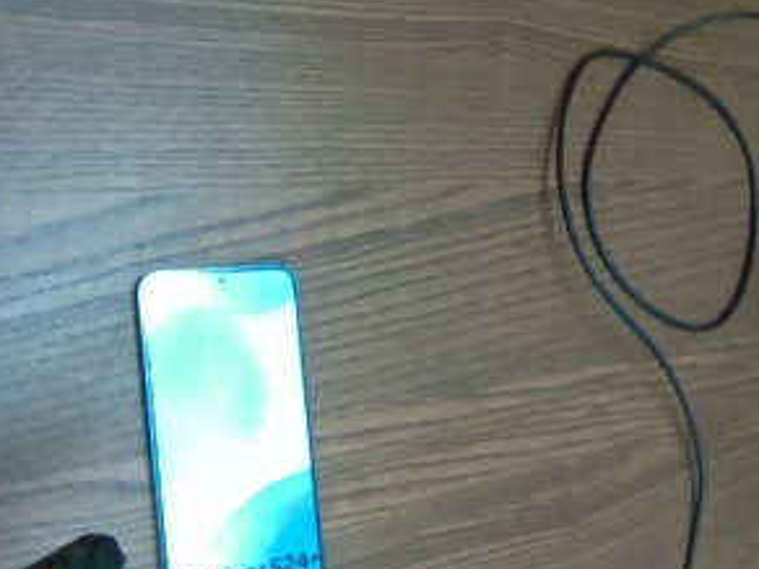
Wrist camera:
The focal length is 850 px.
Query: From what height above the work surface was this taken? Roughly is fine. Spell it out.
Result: Sixteen inches
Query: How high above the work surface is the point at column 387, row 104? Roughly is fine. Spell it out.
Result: Zero inches
